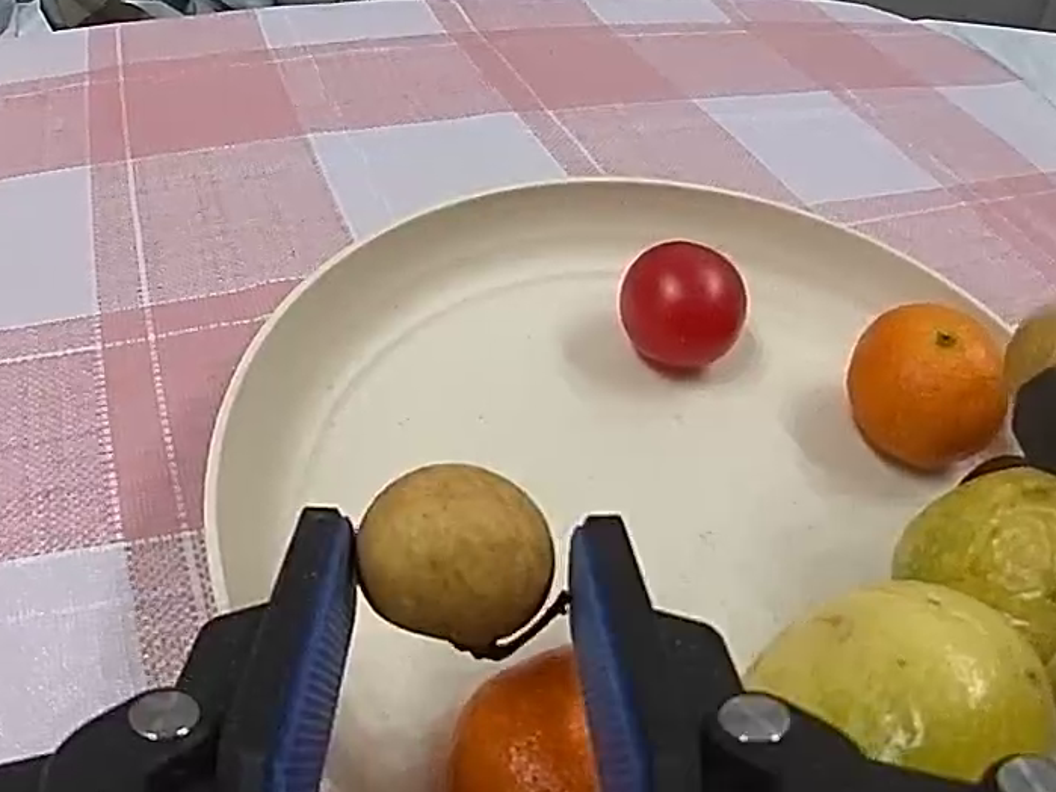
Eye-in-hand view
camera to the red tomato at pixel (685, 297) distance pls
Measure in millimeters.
about 208 millimeters
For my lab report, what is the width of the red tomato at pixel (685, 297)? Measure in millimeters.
about 30 millimeters
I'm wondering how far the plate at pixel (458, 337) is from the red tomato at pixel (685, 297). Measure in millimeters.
about 54 millimeters
